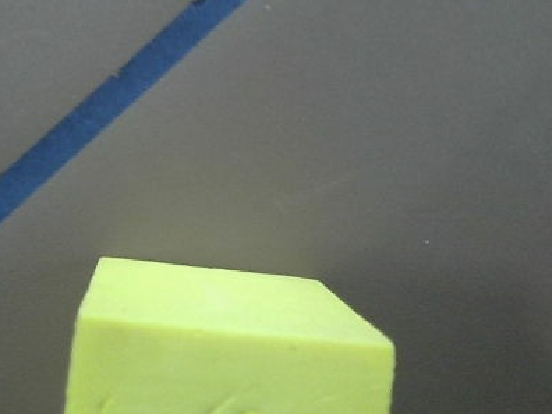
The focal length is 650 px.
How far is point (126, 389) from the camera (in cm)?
12.2
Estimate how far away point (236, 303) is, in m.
0.15
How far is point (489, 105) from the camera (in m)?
0.19
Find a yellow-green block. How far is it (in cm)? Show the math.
Position in the image: (193, 357)
Endpoints: (73, 351), (391, 383)
Span in pixels = sqrt((391 - 73)**2 + (383 - 351)**2) = 320 px
Actual span ~ 6.2 cm
Distance from the camera = focal length * actual span / span in pixels = 650 * 6.2 / 320 = 12.6 cm
